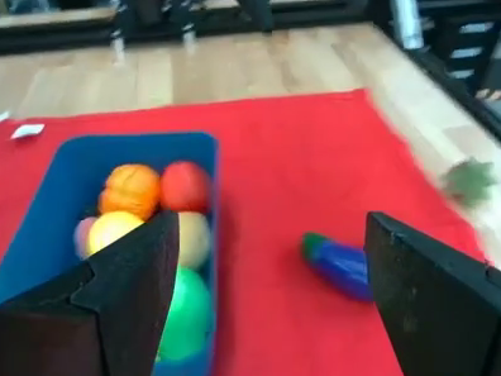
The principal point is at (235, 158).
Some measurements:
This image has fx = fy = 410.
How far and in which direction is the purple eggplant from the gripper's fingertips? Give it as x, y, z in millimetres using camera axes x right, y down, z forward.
(58, 49, 167)

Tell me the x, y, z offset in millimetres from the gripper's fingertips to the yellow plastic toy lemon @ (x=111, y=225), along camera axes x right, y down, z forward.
(-94, 26, 169)

